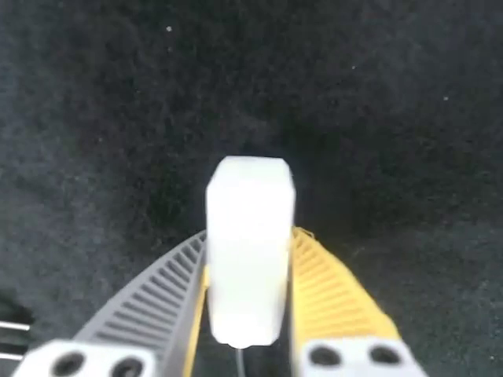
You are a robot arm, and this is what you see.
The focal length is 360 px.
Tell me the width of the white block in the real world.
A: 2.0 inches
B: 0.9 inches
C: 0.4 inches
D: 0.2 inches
B
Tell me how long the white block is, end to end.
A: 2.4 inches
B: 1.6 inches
A
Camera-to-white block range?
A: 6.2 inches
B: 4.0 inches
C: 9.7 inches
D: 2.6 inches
B
